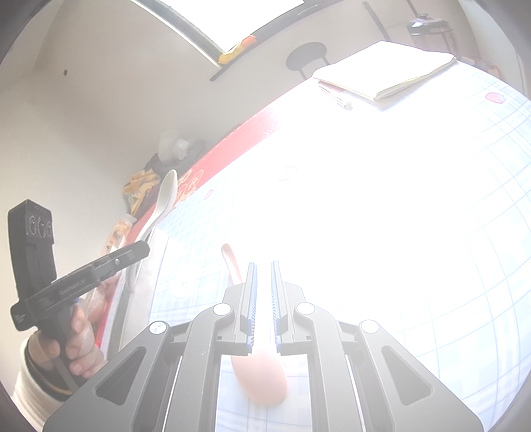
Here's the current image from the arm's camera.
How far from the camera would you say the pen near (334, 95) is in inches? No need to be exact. 10 in.
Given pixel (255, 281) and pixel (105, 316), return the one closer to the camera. Pixel (255, 281).
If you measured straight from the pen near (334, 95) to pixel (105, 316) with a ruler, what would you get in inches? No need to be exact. 34 in.
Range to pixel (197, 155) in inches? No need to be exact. 45 in.
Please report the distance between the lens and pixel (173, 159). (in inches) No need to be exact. 45 in.
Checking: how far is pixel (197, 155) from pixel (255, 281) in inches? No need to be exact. 47 in.
